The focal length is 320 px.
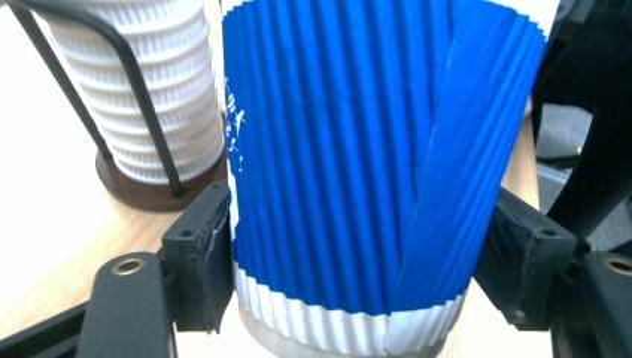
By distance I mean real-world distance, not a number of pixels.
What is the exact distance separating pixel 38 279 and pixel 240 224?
19.0cm

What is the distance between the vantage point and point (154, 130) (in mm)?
172

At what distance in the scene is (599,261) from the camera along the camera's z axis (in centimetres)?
6.0

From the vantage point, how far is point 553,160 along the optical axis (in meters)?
1.28

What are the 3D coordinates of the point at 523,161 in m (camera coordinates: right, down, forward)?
(0.193, -0.016, 0.299)

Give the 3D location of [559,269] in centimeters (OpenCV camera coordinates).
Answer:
(5.1, 1.9, 6.7)

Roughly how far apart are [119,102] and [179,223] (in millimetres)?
134

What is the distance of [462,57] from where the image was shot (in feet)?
0.15

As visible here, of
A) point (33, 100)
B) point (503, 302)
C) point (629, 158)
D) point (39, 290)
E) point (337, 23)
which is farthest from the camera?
point (629, 158)

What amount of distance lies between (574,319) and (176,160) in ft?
0.67

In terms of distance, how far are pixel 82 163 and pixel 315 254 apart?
0.829 ft

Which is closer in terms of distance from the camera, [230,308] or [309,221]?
[309,221]

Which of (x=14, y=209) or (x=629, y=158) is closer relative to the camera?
(x=14, y=209)

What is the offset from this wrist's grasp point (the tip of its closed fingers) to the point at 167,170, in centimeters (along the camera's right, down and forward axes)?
(-10.1, -1.3, 8.4)

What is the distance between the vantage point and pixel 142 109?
16.2 cm

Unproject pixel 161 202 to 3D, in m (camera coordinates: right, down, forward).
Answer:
(-0.103, 0.015, 0.214)

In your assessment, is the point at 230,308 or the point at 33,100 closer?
the point at 230,308

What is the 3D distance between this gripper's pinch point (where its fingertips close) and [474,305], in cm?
14.6

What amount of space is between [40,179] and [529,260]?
0.939ft

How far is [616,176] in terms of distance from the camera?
37.4 cm

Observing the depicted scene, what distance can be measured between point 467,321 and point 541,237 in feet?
0.52

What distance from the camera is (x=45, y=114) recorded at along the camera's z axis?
266mm

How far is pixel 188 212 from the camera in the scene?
0.252 feet

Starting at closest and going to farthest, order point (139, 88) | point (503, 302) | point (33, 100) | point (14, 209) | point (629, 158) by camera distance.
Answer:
1. point (503, 302)
2. point (139, 88)
3. point (14, 209)
4. point (33, 100)
5. point (629, 158)

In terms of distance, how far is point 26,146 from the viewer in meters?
0.24

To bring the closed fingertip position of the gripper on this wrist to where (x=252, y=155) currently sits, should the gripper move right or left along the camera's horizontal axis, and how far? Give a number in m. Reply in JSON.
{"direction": "left", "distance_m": 0.021}

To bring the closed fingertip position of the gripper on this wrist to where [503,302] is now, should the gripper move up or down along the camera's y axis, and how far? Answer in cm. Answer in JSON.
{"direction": "down", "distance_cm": 2.2}
